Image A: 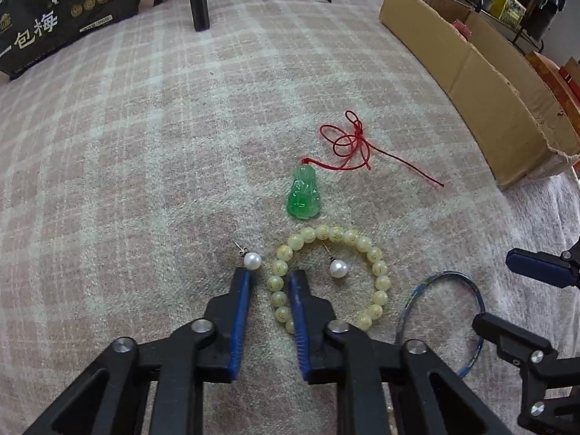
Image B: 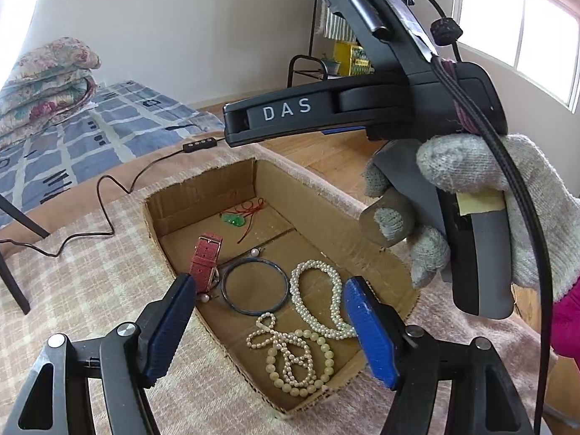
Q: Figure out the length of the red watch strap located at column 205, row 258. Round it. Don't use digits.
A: six centimetres
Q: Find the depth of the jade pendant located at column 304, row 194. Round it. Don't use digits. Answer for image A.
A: thirteen centimetres
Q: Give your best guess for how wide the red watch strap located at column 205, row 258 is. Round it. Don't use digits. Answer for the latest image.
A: two centimetres
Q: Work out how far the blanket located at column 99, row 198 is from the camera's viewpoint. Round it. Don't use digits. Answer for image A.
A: thirteen centimetres
